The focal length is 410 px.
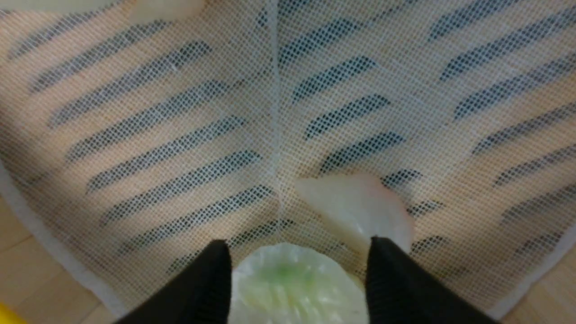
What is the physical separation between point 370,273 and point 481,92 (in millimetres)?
65

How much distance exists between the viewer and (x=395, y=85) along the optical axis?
127mm

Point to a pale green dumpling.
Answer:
(295, 287)

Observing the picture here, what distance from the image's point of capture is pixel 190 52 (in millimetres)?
131

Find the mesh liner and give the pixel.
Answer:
(180, 135)

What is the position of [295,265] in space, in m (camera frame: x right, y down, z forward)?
(0.002, 0.033, 0.136)

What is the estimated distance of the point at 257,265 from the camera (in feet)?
0.451

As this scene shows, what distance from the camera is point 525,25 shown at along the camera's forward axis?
0.397 ft

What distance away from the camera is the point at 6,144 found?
0.449 ft

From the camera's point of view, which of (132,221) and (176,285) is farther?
(132,221)

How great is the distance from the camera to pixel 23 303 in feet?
0.396

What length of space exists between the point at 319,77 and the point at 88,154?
82 millimetres

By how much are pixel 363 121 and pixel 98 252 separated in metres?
0.103

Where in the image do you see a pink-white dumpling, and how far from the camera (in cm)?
(355, 211), 13.3 cm

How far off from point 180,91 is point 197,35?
0.019 m

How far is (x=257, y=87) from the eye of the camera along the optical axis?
130 mm

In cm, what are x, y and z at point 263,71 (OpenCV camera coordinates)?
(-0.8, -3.0, 12.9)

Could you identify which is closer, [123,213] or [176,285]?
[176,285]

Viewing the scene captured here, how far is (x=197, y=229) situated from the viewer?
141 millimetres
